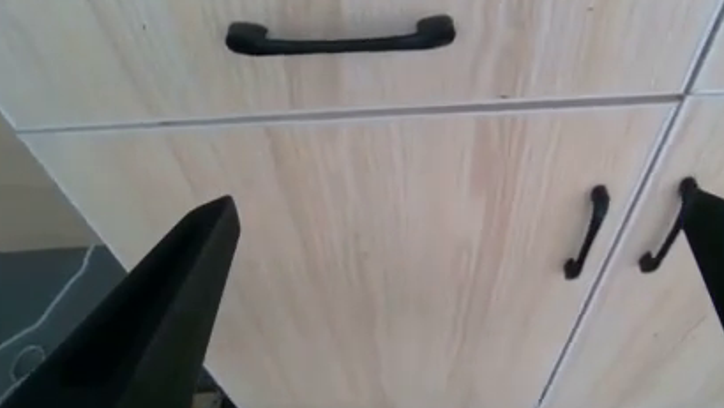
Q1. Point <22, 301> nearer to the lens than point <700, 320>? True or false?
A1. false

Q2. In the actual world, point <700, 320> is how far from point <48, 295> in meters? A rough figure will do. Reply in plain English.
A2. They're about 1.4 metres apart.

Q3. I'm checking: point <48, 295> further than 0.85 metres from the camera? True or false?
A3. true

